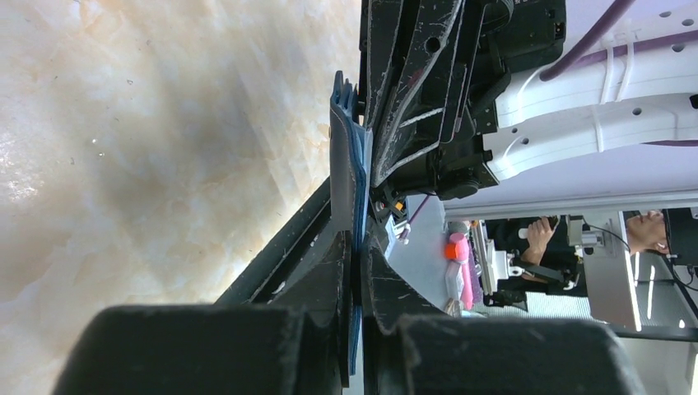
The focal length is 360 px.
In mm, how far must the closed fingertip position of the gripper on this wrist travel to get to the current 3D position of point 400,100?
81

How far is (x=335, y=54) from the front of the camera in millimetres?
409

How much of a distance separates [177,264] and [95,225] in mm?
49

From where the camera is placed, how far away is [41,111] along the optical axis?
0.148 m

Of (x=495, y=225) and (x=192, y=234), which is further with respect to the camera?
(x=495, y=225)

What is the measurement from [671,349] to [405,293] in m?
4.873

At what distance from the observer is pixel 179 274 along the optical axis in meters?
0.201

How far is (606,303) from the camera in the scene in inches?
38.01

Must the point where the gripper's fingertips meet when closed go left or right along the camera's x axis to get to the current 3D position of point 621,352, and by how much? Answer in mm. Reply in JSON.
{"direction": "right", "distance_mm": 24}

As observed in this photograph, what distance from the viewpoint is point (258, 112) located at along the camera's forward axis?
0.277 meters

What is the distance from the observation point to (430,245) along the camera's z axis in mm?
726

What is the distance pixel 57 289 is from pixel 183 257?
0.063 metres

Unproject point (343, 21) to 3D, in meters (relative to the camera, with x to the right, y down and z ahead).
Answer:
(-0.014, -0.219, 0.441)

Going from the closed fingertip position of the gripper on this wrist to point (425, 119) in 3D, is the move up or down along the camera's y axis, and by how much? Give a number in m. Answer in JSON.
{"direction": "up", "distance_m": 0.068}

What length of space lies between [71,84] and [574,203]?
0.863 m

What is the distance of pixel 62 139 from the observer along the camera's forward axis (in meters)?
0.154

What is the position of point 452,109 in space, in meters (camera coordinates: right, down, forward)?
(0.061, -0.056, 0.223)

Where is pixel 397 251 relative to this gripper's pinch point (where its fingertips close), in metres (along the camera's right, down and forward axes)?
(0.065, 0.062, 0.389)

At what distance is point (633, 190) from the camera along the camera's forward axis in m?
0.727

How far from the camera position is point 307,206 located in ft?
1.084

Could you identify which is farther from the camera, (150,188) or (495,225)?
(495,225)

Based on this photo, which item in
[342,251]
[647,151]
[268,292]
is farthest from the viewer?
[647,151]

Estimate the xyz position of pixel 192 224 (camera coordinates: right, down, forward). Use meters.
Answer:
(-0.097, 0.016, 0.212)

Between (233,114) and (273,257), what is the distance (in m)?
0.113

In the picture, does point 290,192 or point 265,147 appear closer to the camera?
point 265,147

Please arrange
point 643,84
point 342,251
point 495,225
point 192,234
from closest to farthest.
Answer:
point 342,251, point 192,234, point 643,84, point 495,225

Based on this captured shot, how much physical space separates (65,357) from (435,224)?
0.703 metres
